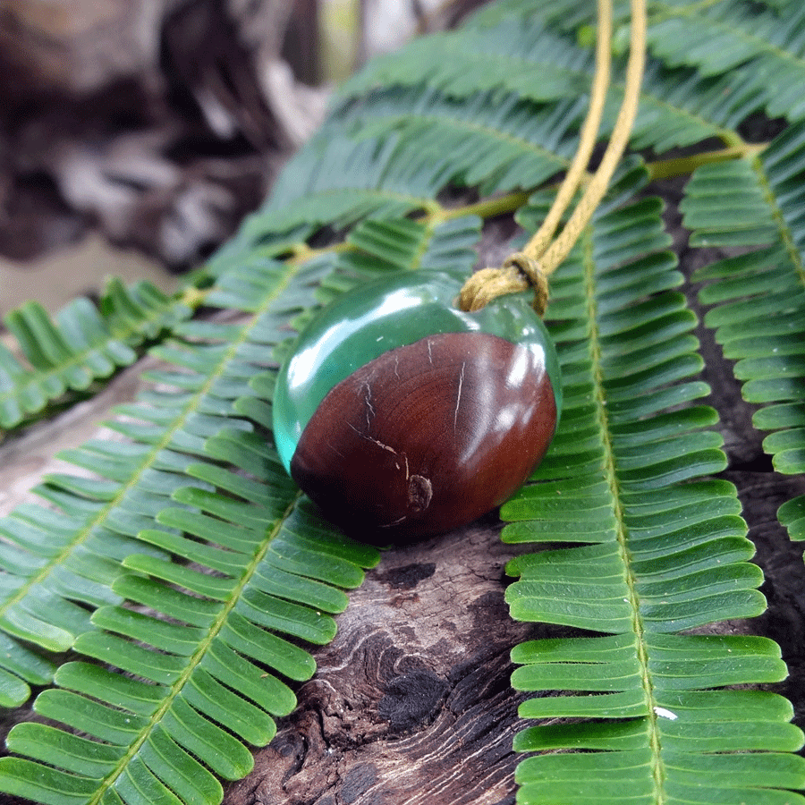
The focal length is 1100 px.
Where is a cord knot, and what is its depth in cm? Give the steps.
Location: (505, 283)
Endpoints: (459, 293), (545, 275)
Span in the image = √((545 - 459)² + (293 - 275)²) = 88 px
Physical span ≈ 1.0 cm
Depth = focal length · physical span / span in the image = 1100 · 1.0 / 88 = 12.5 cm
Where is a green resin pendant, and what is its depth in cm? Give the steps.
Location: (416, 405)
Endpoints: (282, 459), (553, 351)
Span in the image = √((553 - 282)² + (459 - 351)²) = 292 px
Physical span ≈ 3.2 cm
Depth = focal length · physical span / span in the image = 1100 · 3.2 / 292 = 12.1 cm
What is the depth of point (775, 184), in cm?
14.3
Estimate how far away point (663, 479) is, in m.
0.12
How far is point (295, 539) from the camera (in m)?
0.13
